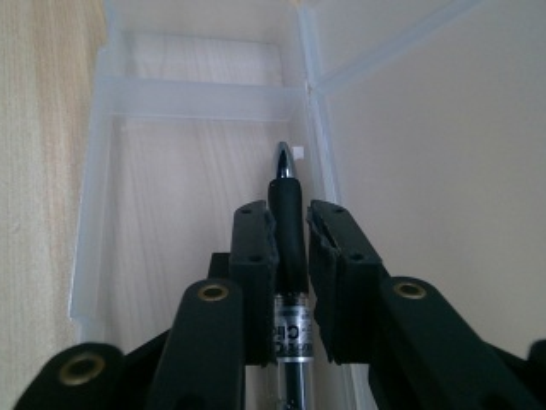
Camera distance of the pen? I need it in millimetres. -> 96 millimeters
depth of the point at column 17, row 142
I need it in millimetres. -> 121 millimeters
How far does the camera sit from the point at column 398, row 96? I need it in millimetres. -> 166 millimeters
